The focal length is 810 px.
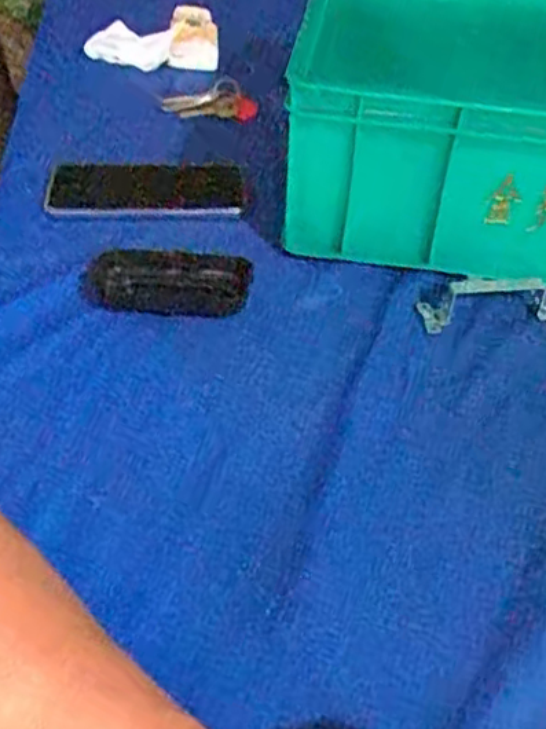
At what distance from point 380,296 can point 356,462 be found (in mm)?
128

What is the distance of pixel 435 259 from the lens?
2.095 feet

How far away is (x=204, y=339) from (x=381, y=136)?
0.633ft

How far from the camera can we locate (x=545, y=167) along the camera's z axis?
1.802ft

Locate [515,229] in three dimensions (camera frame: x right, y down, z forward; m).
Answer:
(0.182, -0.102, 0.598)

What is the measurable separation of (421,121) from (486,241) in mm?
119

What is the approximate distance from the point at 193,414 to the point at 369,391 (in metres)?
0.13

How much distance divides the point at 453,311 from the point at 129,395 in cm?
25.2

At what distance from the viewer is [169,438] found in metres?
0.62

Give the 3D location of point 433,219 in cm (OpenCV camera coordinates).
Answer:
(12.4, -11.2, 61.4)

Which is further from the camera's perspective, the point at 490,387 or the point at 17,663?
the point at 490,387

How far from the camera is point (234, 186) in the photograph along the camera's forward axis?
0.75 meters

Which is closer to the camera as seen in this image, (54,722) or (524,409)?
(54,722)

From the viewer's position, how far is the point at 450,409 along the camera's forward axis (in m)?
0.59

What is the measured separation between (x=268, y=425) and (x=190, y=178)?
0.30 m

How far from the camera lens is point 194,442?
0.61m

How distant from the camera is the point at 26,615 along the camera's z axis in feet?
1.12

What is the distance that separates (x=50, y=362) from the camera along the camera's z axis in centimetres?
62.5

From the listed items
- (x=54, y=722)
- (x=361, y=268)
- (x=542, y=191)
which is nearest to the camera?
(x=54, y=722)

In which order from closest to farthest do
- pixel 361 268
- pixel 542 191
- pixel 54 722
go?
pixel 54 722 → pixel 542 191 → pixel 361 268

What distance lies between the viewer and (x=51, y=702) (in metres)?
0.32

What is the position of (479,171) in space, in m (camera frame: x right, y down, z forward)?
(0.148, -0.139, 0.571)

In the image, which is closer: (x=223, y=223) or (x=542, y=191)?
(x=542, y=191)
